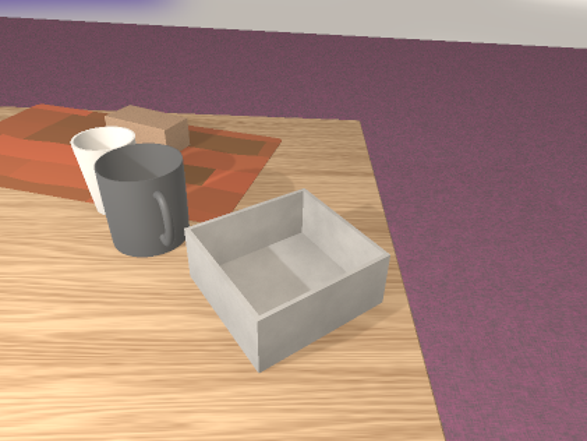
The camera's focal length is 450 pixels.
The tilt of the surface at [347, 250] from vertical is 0°.
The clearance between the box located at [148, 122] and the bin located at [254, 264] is 28.4 centimeters.
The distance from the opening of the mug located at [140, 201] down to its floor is 10.3 centimeters.
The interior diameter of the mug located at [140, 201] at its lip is 9.4 centimeters.
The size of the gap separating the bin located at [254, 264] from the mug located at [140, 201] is 2.2 centimeters.
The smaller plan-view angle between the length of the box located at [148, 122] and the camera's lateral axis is 25°.
